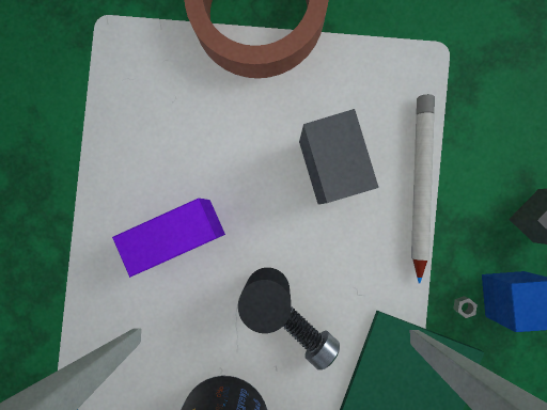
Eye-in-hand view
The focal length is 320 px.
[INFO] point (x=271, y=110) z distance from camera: 247 millimeters
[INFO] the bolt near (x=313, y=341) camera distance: 225 millimeters
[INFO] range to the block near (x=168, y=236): 211 millimeters
